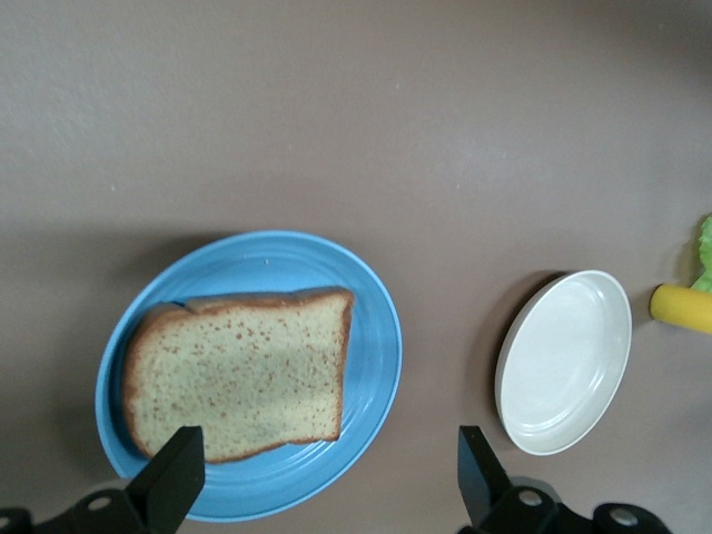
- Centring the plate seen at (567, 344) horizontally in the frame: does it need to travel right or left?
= left
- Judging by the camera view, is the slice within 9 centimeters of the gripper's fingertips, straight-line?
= No.
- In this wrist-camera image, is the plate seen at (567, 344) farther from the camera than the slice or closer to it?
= farther
